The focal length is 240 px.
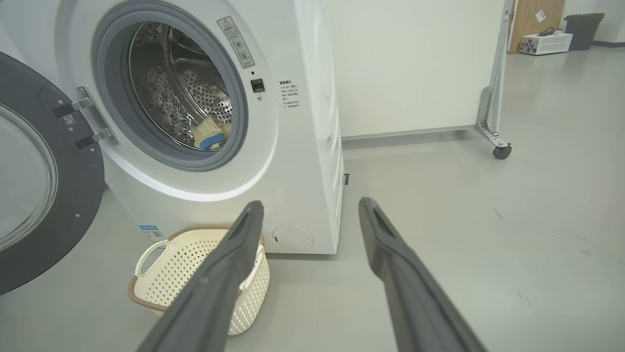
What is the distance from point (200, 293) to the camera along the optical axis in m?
0.064

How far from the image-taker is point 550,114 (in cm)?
115.8

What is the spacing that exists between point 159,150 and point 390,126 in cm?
90.1

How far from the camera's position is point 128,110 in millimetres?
532

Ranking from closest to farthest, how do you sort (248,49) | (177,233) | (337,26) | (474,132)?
(248,49) → (177,233) → (337,26) → (474,132)

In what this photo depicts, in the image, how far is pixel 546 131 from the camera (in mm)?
1038

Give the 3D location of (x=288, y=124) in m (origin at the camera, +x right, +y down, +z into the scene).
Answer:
(-0.044, -0.089, 0.443)

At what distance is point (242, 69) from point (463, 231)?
0.683 m

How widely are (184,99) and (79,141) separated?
0.285 m

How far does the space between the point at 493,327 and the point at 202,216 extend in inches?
27.01

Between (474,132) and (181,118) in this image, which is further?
(474,132)

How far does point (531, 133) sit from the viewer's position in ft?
3.418

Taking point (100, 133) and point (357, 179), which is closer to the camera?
point (100, 133)

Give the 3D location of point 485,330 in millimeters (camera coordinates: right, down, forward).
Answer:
(332, 302, 456)

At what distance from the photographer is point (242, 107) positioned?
45.6cm

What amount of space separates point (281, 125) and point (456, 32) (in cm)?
84.5

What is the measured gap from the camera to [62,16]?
40.6cm

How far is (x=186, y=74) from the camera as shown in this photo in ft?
2.401

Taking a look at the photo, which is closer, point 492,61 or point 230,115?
point 230,115

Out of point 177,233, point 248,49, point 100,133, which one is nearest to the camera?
point 248,49

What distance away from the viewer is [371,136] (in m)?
1.132

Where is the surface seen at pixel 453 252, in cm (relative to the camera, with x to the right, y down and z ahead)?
(35.9, 20.0, 61.6)

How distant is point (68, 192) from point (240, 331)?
0.455m
